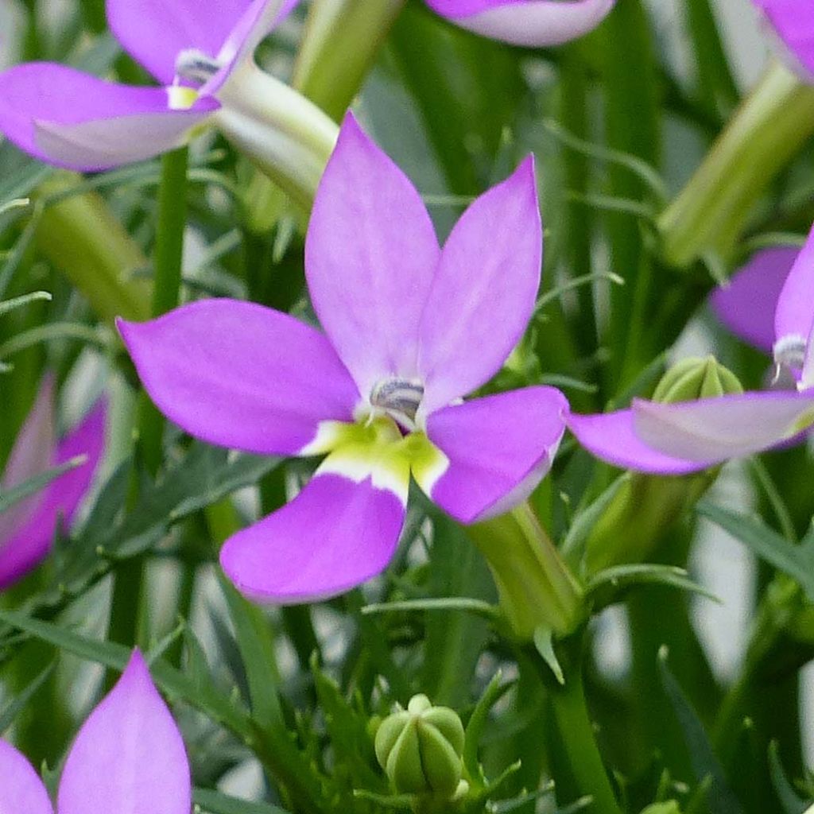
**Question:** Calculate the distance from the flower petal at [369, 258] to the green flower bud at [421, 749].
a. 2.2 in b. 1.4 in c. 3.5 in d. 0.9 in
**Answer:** b

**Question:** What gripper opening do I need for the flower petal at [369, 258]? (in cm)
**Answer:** 0.9 cm

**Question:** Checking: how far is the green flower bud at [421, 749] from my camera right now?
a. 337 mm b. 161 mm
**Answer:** b

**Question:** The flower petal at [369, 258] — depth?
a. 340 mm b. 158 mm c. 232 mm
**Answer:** b

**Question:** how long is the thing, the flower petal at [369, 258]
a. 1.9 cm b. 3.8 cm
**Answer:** a

